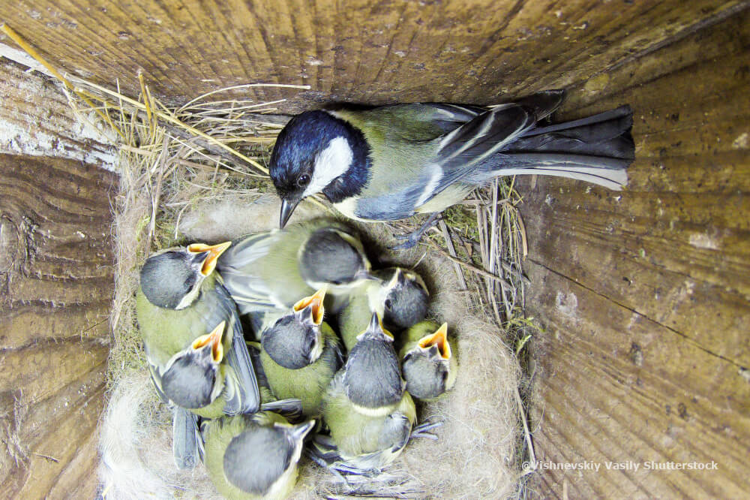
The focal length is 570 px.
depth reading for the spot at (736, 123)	13.5cm
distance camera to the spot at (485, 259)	24.1cm
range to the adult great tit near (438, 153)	20.5cm
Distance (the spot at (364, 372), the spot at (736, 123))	14.3cm
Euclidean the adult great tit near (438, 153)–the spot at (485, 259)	5.8cm
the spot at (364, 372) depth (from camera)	21.6cm
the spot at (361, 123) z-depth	20.9cm
